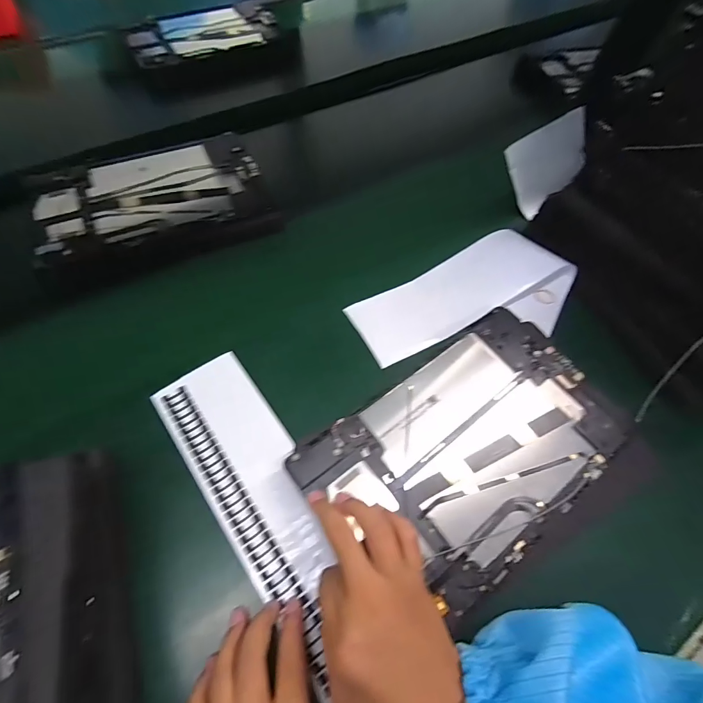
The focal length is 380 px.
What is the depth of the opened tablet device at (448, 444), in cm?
29.5
